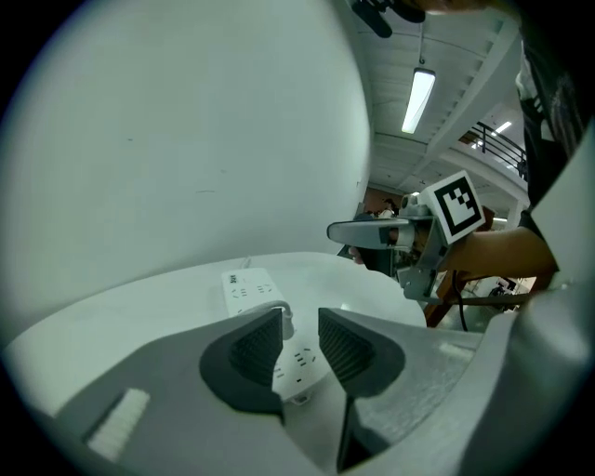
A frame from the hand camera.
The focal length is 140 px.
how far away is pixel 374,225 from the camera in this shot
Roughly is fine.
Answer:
Roughly 152 millimetres.
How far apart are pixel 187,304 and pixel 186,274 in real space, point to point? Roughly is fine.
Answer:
Roughly 81 millimetres.
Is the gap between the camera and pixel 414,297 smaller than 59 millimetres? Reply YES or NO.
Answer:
NO.
